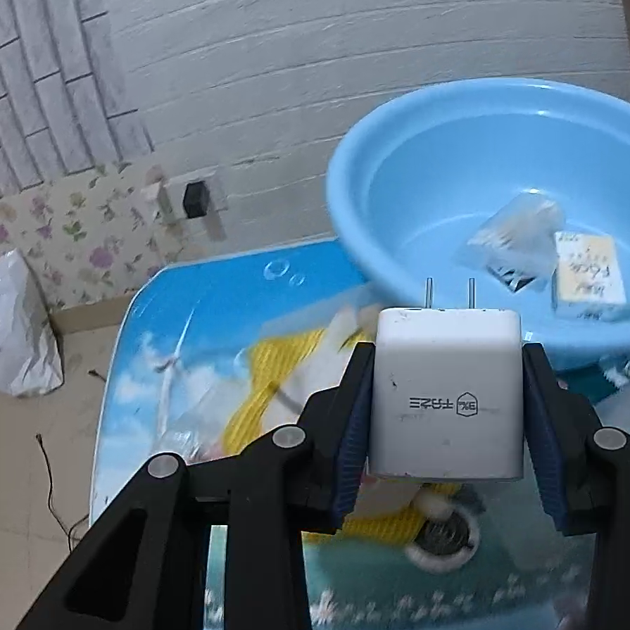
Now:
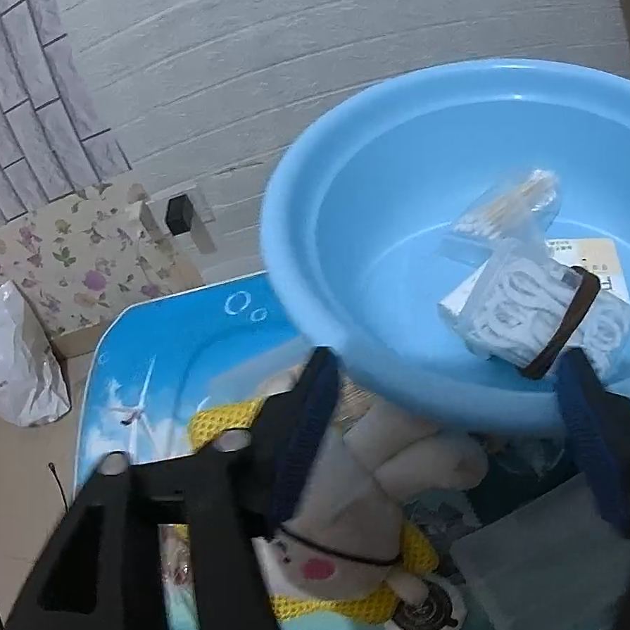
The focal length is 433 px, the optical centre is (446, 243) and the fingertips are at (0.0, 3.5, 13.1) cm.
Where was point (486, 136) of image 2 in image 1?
[508, 147]
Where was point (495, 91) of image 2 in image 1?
[519, 107]
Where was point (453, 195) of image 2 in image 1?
[473, 198]
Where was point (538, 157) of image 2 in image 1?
[551, 169]
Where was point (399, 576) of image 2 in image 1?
[426, 496]
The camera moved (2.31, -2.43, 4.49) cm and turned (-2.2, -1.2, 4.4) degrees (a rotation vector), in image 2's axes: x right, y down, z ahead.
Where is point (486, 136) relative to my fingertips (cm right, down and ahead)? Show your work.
Same point in image 1: (508, 147)
Lens distortion: small
With the camera's turn undone = (508, 147) rotated by (2.2, 1.2, -4.4) degrees = (510, 124)
Shift in x = 510 - 486 = 24 px
Pixels from centre = 510 - 446 = 64 px
Depth = (focal length × move right - pixels from centre × move ahead) / shift = (433 × 2.31 - 64 × 4.49) / 24 = (1000.23 - 287.36) / 24 = 712.87 / 24 = 29.7 cm
Right of the camera ≈ 2.8 cm
Down from the camera ≈ -7.6 cm
From the fingertips = (right, down, depth) - fingertips = (2.8, -7.6, 29.7) - (0.0, 3.5, 13.1) = (2.8, -11.1, 16.6) cm
Between the fingers? no
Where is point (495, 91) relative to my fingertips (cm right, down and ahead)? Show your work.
Same point in image 1: (519, 107)
Lens distortion: small
With the camera's turn undone = (519, 107) rotated by (2.2, 1.2, -4.4) degrees = (518, 82)
Shift in x = 518 - 495 = 23 px
Pixels from centre = 518 - 446 = 72 px
Depth = (focal length × move right - pixels from centre × move ahead) / shift = (433 × 2.31 - 72 × 4.49) / 23 = (1000.23 - 323.28) / 23 = 676.95 / 23 = 29.4 cm
Right of the camera ≈ 3.5 cm
Down from the camera ≈ -10.8 cm
From the fingertips = (right, down, depth) - fingertips = (3.5, -10.8, 29.4) - (0.0, 3.5, 13.1) = (3.5, -14.3, 16.3) cm
Between the fingers? no
